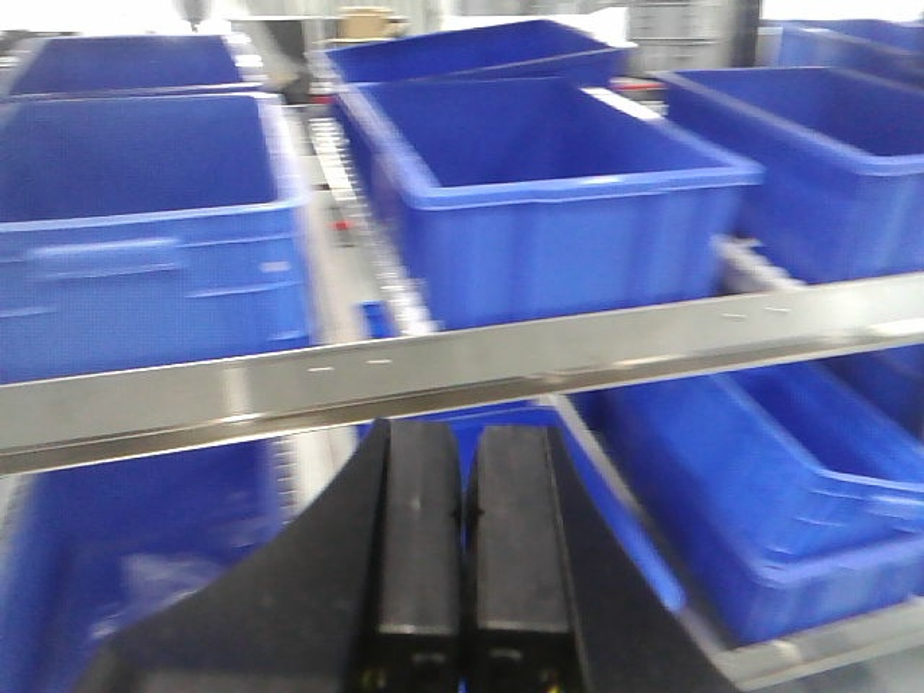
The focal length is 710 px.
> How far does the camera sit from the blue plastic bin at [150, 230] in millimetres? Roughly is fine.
611 millimeters
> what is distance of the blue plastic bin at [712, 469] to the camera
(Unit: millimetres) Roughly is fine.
1039 millimeters
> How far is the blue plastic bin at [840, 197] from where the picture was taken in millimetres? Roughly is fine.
804 millimeters
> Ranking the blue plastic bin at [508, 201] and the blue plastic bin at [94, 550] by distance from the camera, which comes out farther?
the blue plastic bin at [94, 550]
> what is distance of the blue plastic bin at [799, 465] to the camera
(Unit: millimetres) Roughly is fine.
910 millimeters
